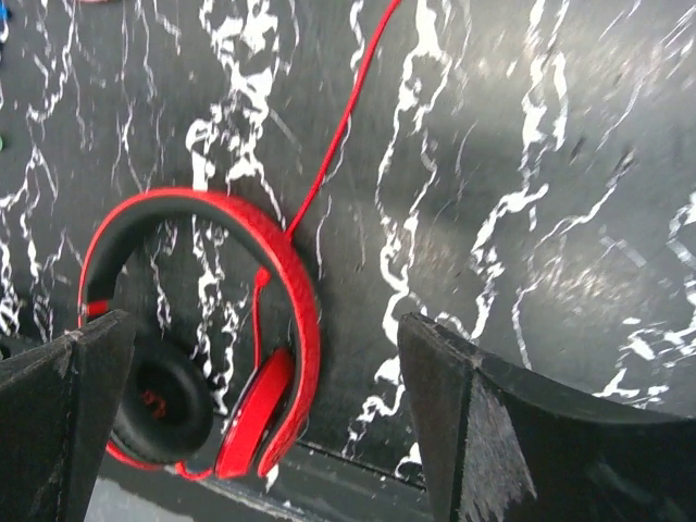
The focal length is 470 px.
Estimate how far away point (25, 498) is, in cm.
8.7
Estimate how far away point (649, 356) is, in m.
0.25
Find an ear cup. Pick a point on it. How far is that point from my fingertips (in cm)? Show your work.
Where the fingertips would meet: pixel (262, 321), depth ≈ 14.9 cm
Ear cup: pixel (163, 421), depth ≈ 32.2 cm
Ahead = object depth - fingertip depth = 32.2 - 14.9 = 17.3 cm
Right of the fingertips ≈ -7.7 cm
Down from the fingertips ≈ 8.9 cm
Total distance = sqrt(ahead^2 + right^2 + down^2) = sqrt(17.3^2 + (-7.7)^2 + 8.9^2) = 20.9 cm
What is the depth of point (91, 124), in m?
0.34
